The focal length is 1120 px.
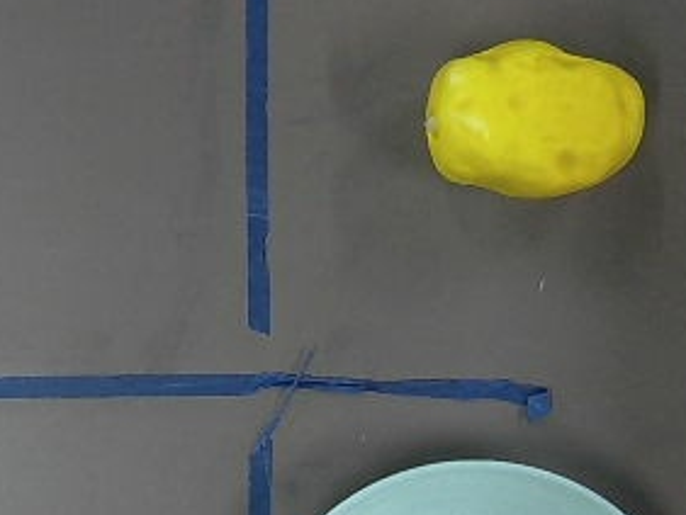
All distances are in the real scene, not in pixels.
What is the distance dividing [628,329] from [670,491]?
0.077 meters

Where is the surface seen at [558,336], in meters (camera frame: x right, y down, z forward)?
(0.096, 0.036, 0.526)

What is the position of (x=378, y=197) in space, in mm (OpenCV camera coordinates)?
(15, -27, 514)

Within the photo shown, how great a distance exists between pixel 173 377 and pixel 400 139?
148mm

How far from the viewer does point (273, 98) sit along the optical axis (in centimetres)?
50.6

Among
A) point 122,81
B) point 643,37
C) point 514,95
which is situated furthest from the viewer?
point 643,37

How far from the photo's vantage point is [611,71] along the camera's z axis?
48.4 cm

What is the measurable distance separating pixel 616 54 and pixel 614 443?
0.578 feet

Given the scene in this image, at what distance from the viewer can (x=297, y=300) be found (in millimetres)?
510

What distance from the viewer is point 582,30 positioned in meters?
0.525

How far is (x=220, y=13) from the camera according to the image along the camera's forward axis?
50.2 cm

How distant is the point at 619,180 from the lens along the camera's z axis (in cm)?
52.9

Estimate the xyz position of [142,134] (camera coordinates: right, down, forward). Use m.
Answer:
(-0.090, -0.055, 0.498)

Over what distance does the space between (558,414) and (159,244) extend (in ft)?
0.645

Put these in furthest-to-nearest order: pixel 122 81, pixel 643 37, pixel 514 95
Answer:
pixel 643 37
pixel 122 81
pixel 514 95

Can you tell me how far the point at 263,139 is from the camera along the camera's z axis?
506 millimetres

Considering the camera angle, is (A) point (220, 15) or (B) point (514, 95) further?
(A) point (220, 15)

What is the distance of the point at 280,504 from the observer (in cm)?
51.1

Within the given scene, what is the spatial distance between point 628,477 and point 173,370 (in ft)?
0.696

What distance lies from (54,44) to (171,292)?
12.3 cm

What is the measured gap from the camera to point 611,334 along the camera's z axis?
0.530 metres

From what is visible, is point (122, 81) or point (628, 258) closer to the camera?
point (122, 81)
